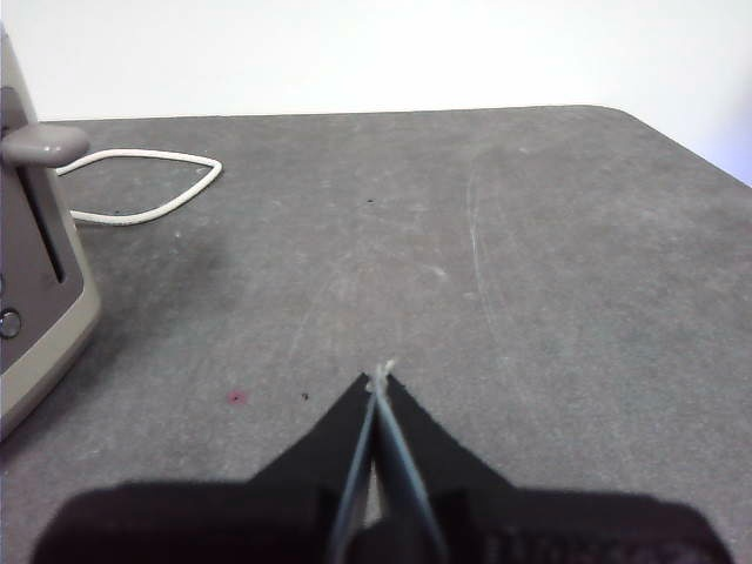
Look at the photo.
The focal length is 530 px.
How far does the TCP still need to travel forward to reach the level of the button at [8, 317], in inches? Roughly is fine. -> Around 4 in
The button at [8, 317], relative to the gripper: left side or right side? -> Left
